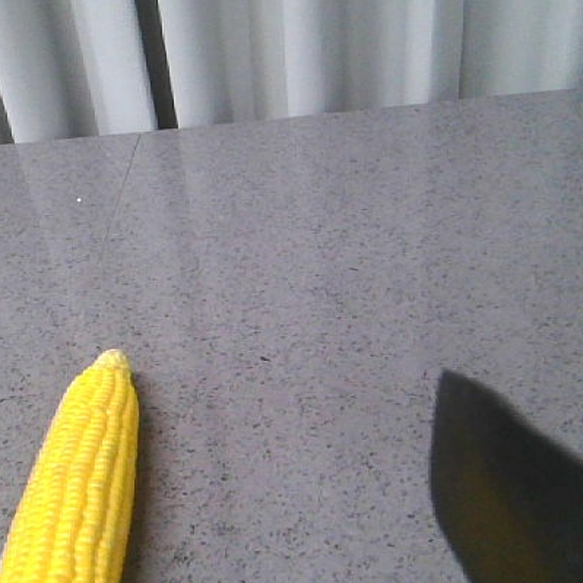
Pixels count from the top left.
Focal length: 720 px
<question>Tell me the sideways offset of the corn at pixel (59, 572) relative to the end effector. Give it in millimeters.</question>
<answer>left: 53 mm</answer>
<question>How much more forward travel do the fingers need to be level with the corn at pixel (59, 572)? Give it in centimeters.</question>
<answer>approximately 11.5 cm</answer>
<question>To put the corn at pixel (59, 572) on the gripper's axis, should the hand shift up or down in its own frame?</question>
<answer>down</answer>
